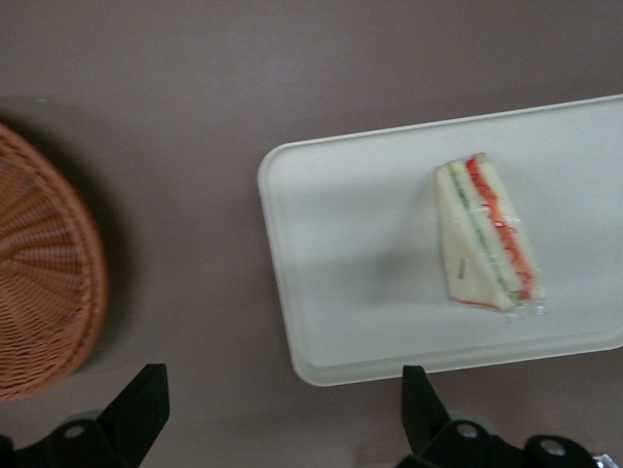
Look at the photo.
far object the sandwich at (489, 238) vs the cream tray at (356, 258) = the cream tray
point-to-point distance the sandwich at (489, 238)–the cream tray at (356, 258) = 13.3 centimetres
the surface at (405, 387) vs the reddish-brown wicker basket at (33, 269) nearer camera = the surface at (405, 387)
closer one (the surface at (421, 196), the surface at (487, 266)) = the surface at (487, 266)
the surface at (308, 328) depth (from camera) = 43.0 centimetres
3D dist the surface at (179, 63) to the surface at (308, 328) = 28.9 centimetres
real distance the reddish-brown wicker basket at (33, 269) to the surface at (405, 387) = 41.1 centimetres
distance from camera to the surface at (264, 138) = 37.7 centimetres
